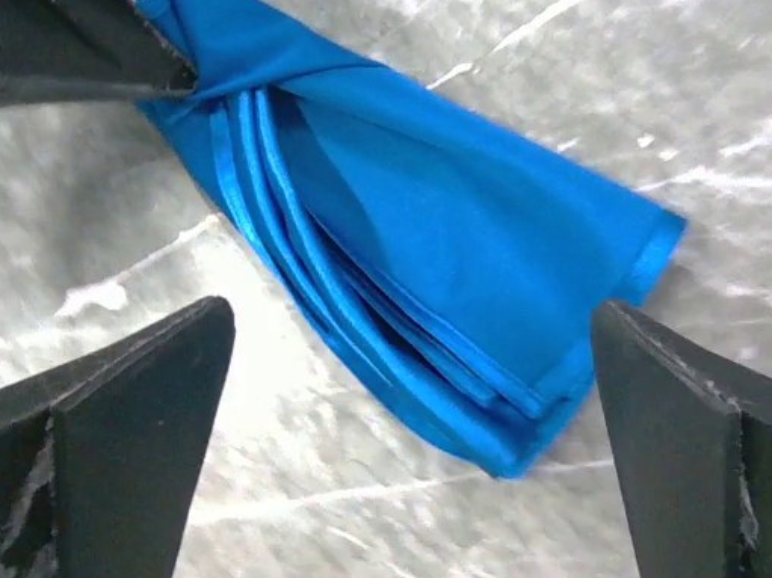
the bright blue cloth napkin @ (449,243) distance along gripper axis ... 4 in
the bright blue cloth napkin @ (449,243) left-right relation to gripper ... right
